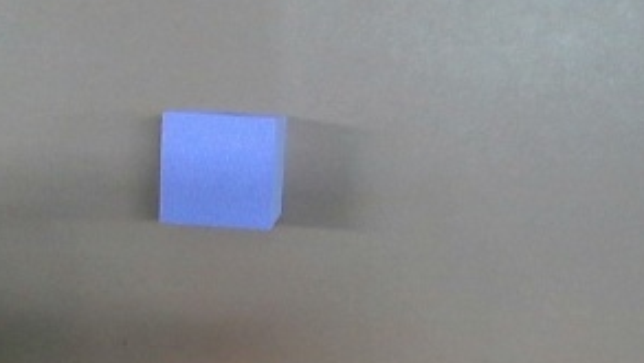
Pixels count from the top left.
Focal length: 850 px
Input: Is the blue block located at (223,161) too wide to fit between gripper fingers that open to 3 centimeters? (yes/no)
Output: yes
Input: Please say which way the blue block located at (223,161) must be moved horizontally for it to be centred in this photo.
Output: right
